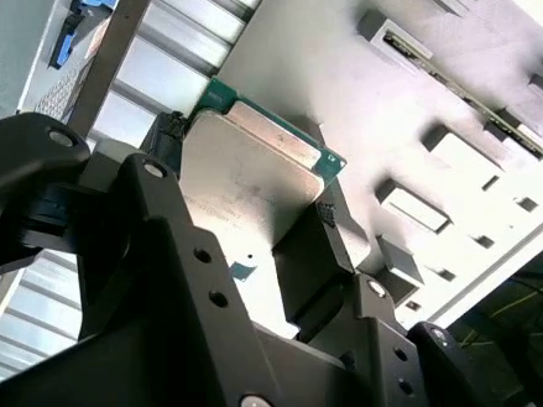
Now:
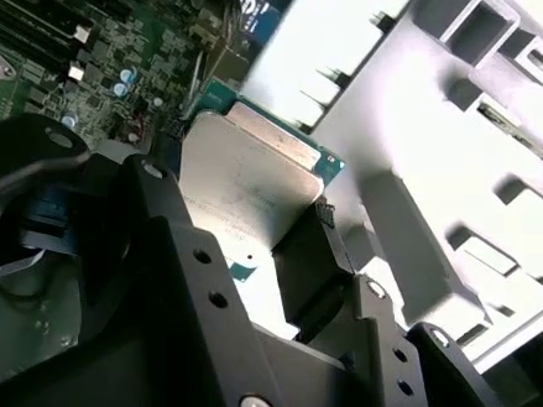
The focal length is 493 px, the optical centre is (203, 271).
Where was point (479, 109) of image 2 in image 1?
[386, 39]
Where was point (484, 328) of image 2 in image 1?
[415, 287]
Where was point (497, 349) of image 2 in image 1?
[443, 314]
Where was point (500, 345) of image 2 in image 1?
[445, 311]
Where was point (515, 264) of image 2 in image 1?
[446, 219]
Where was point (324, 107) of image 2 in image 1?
[229, 44]
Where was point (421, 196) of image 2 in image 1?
[340, 143]
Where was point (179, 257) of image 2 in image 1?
on the gripper
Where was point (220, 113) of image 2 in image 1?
moved
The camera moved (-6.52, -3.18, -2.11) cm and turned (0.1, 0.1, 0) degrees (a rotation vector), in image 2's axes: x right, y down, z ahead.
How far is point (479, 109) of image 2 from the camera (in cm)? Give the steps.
In image 1: (386, 39)
Lens distortion: small
Corrected for the turn = (386, 39) rotated by (-0.1, -0.1, 0) degrees = (385, 40)
Disparity in x = 385 - 479 = -94 px
Pixels from centre = 385 - 203 = 182 px
Depth = (focal length * move right - pixels from centre * move ahead) / disparity = (493 * (-6.52) - 182 * (-2.11)) / (-94) = (-3214.36 - (-384.02)) / (-94) = -2830.34 / (-94) = 30.1 cm
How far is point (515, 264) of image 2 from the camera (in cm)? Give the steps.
In image 1: (446, 219)
Lens distortion: small
Corrected for the turn = (446, 219) rotated by (-0.1, -0.1, 0) degrees = (445, 220)
Disparity in x = 445 - 515 = -70 px
Pixels from centre = 445 - 203 = 242 px
Depth = (focal length * move right - pixels from centre * move ahead) / disparity = (493 * (-6.52) - 242 * (-2.11)) / (-70) = (-3214.36 - (-510.62)) / (-70) = -2703.74 / (-70) = 38.6 cm
